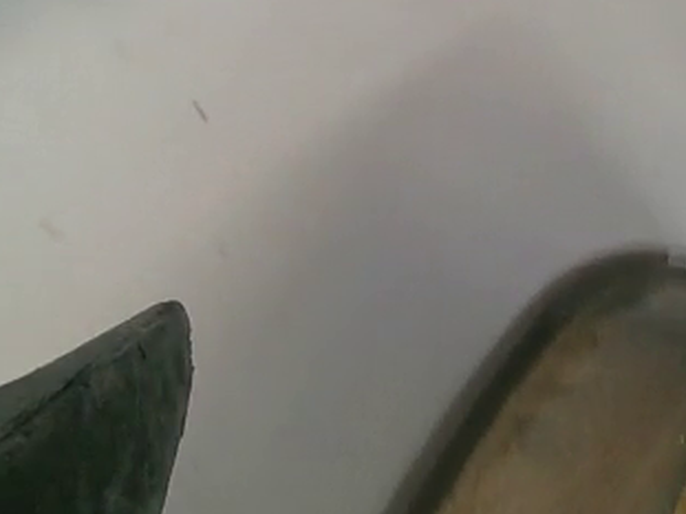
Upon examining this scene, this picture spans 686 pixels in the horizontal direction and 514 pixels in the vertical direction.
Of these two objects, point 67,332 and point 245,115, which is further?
point 245,115

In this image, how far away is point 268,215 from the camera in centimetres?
28.8

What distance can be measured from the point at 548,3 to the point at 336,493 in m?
0.21

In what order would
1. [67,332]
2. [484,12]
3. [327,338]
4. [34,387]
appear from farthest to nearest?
[484,12], [327,338], [67,332], [34,387]

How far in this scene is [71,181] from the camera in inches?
10.62

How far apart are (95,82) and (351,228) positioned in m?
0.09

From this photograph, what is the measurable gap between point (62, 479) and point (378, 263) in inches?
7.78

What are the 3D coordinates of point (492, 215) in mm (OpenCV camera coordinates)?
(56, -16, 316)

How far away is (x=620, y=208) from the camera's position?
0.34m

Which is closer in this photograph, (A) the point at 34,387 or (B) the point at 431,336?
(A) the point at 34,387

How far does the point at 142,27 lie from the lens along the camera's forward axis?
28.4 cm

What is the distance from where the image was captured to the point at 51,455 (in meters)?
0.10

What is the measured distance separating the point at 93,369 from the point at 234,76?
19.1 centimetres

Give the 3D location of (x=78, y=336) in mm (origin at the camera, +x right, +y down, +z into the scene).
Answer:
(-76, 23, 263)

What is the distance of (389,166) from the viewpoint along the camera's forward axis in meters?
0.30

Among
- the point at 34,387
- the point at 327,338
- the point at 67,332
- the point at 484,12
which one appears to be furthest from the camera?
the point at 484,12

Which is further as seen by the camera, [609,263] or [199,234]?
[609,263]

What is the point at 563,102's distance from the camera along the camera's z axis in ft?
1.10

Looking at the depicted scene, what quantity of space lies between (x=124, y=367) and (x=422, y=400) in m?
0.18

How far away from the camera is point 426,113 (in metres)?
0.31

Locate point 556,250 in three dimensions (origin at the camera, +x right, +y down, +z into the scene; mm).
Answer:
(82, -3, 322)

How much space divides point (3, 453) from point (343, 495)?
7.83 inches

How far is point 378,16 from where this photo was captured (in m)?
0.31
